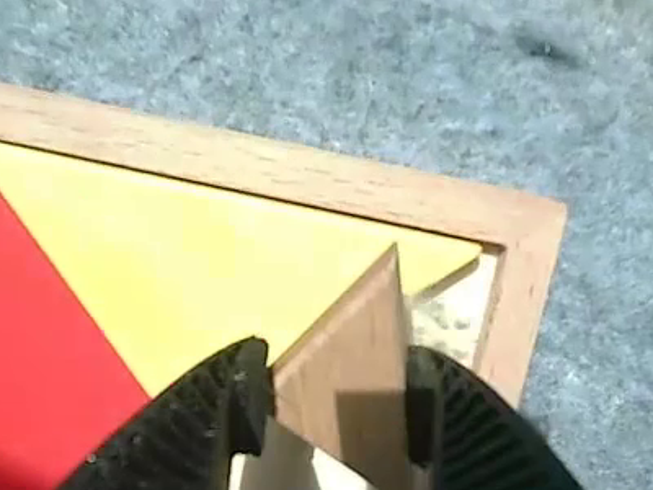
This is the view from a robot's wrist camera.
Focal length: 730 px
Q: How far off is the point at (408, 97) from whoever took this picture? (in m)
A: It's about 0.14 metres away.
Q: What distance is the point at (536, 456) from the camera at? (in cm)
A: Somewhere near 10 centimetres.
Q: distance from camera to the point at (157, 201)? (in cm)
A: The camera is 14 centimetres from the point at (157, 201).
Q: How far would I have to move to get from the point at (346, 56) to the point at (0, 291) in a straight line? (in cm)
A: I'd say 8 centimetres.
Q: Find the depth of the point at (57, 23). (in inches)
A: About 6 inches.
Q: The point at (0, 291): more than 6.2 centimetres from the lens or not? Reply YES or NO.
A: YES.
